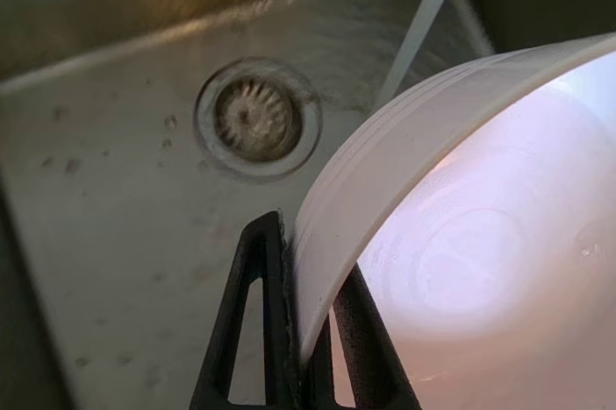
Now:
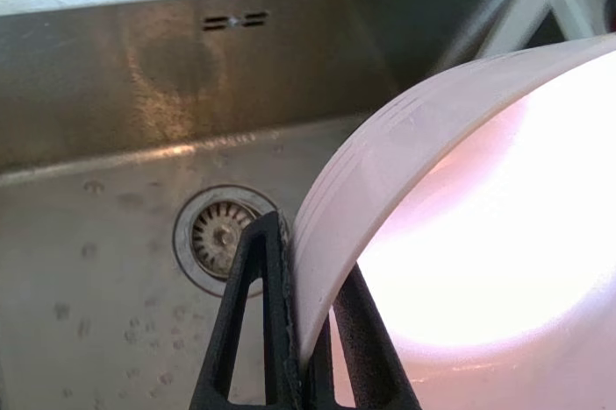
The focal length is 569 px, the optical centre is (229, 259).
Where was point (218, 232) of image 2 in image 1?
[244, 112]
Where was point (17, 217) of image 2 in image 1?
[33, 124]
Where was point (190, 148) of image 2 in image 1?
[203, 24]
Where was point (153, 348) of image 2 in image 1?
[188, 241]
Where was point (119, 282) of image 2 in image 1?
[146, 178]
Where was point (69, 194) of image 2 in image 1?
[82, 92]
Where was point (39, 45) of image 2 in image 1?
out of view
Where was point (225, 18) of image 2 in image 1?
out of view
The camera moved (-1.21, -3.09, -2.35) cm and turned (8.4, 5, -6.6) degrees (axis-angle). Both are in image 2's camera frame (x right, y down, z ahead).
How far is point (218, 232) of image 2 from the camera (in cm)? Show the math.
Same point in image 1: (244, 112)
Lens distortion: small
Corrected for the turn = (244, 112) rotated by (-8.4, -5, 6.6) degrees = (206, 198)
Shift in y = 198 - 232 = -34 px
Pixels from centre = 198 - 259 = -61 px
Depth = (focal length * move down - pixels from centre * move ahead) / shift = (569 * (-3.09) - (-61) * (-2.35)) / (-34) = (-1758.21 - 143.35) / (-34) = -1901.56 / (-34) = 55.9 cm
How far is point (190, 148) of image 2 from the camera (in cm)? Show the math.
Same point in image 1: (203, 24)
Lens distortion: small
Corrected for the turn = (203, 24) rotated by (-8.4, -5, 6.6) degrees = (177, 111)
Shift in y = 111 - 148 = -37 px
Pixels from centre = 111 - 259 = -148 px
Depth = (focal length * move down - pixels from centre * move ahead) / shift = (569 * (-3.09) - (-148) * (-2.35)) / (-37) = (-1758.21 - 347.8) / (-37) = -2106.01 / (-37) = 56.9 cm
